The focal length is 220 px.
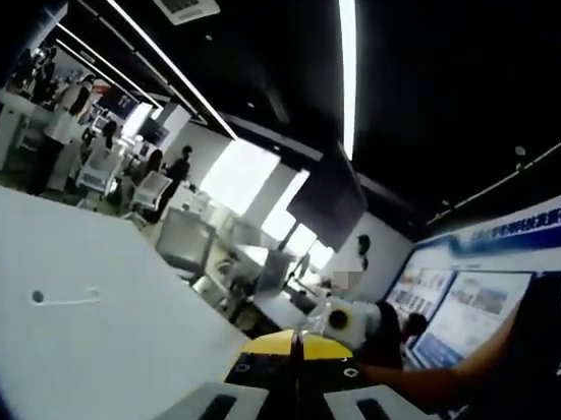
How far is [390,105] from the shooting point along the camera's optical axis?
76.93 inches

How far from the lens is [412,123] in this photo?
6.431ft

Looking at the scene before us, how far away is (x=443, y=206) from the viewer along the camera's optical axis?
2.791m

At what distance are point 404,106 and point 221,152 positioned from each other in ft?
15.389

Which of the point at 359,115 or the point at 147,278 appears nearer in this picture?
the point at 147,278

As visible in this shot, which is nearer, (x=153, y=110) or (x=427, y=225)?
(x=427, y=225)

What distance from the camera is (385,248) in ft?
13.203

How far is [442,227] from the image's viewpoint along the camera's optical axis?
2.812 meters

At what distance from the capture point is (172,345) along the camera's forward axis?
0.467 metres

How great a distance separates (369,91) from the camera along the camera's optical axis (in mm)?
1968

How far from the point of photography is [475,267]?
1.375m

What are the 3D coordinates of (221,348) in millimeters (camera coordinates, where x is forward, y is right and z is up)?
(590, -207, -451)

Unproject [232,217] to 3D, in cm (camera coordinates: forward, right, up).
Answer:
(468.4, -105.6, -14.7)

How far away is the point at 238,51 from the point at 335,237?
2951 millimetres

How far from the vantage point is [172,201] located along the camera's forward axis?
3814 mm

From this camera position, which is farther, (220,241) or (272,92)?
(220,241)

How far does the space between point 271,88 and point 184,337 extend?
10.825 feet

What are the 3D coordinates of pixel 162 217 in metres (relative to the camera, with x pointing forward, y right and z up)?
(3.600, -2.211, -0.084)

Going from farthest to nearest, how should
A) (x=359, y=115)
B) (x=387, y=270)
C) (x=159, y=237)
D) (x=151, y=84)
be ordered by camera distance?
1. (x=151, y=84)
2. (x=387, y=270)
3. (x=359, y=115)
4. (x=159, y=237)

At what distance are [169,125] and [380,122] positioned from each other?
5253mm

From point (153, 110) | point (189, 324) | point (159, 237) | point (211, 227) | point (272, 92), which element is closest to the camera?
point (189, 324)

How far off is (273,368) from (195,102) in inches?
243.24

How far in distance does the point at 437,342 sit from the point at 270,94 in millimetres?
3842
